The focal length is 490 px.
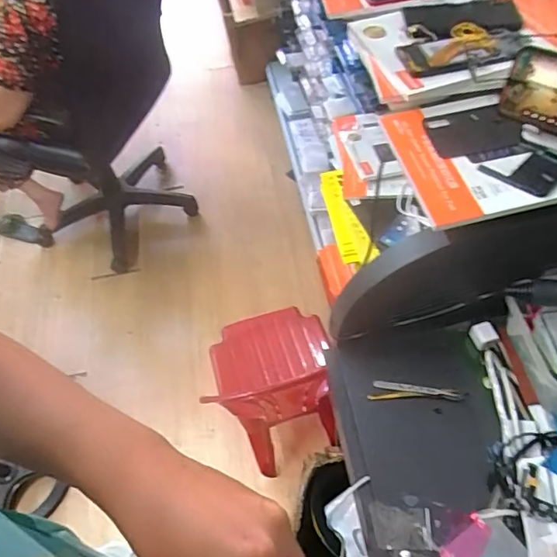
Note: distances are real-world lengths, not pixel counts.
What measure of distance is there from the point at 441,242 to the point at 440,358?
0.20 metres

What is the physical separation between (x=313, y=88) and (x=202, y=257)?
2.334ft

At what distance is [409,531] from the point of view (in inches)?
21.75

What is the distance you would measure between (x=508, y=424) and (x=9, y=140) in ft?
5.16

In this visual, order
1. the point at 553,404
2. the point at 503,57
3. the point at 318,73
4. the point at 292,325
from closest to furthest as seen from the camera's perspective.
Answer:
the point at 553,404 → the point at 503,57 → the point at 292,325 → the point at 318,73

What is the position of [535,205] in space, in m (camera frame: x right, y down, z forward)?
(0.274, -0.076, 0.525)

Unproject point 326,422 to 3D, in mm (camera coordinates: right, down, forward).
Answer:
(121, 360, 1199)

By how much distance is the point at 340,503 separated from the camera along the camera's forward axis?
1018 millimetres

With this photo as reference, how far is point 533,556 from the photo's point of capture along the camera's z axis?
50.2 cm

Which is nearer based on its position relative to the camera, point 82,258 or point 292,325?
point 292,325

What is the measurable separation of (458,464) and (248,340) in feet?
2.47

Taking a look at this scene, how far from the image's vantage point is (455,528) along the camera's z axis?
54.8 cm

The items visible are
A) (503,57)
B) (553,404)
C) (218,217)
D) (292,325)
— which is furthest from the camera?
(218,217)

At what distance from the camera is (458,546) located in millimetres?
538

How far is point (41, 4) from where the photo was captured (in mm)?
1230

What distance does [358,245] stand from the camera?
1.03m

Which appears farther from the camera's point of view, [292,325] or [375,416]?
[292,325]

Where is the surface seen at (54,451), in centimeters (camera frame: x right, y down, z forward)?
(-14.5, 11.3, 31.6)

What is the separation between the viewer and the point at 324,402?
3.874ft

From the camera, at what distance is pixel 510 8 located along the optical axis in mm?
704

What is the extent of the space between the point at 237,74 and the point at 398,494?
82.82 inches

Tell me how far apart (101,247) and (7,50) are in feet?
2.69

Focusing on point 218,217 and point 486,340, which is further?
point 218,217
